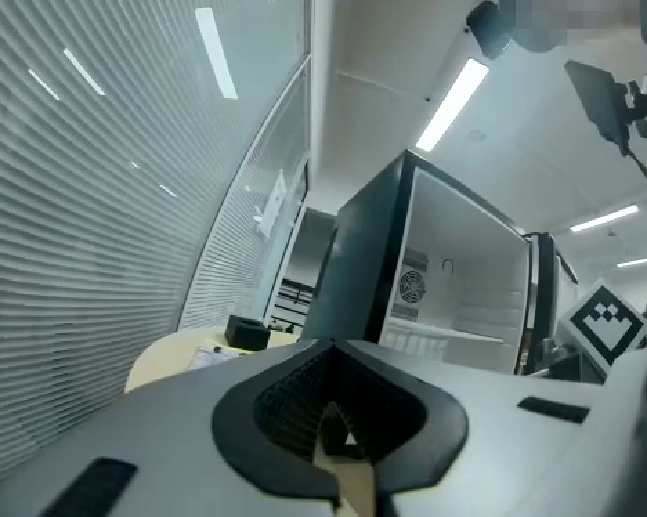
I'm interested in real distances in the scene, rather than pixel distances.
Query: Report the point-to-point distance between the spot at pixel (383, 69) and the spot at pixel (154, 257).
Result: About 116.3 inches.
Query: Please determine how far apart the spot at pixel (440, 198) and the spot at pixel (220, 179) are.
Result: About 32.7 inches.
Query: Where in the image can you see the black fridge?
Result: (365, 268)
